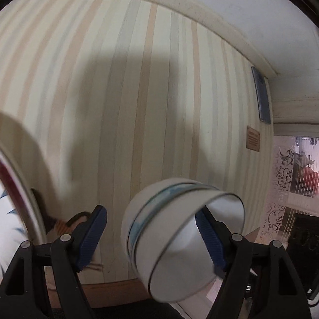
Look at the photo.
Give me the direct distance from the blue phone seen at (x=263, y=96) to the cat sticker seen at (x=64, y=225). I need it in centimetres. No need to be exact.
Answer: 50 centimetres
Please verify whether the lens is less than 10 centimetres from the blue phone seen at (x=263, y=96). Return a boolean.
Answer: false
Would you say the brown card seen at (x=253, y=142) or pixel (x=204, y=132) is farther from the camera?
Answer: the brown card seen at (x=253, y=142)
I want to know how far the cat sticker seen at (x=64, y=225) is from the camera. I need it in centimetres. No need to be exact.
Answer: 13 centimetres
What's the range from the camera to pixel (x=185, y=93)? I need it in centimetres. No need to be exact.
Answer: 20 centimetres
Compared with pixel (x=270, y=172), is pixel (x=225, y=101) farther from the camera? Return a boolean.
Answer: false
Tell me which of pixel (x=101, y=169) and pixel (x=250, y=91) sits nearer to the lens.
Answer: pixel (x=101, y=169)
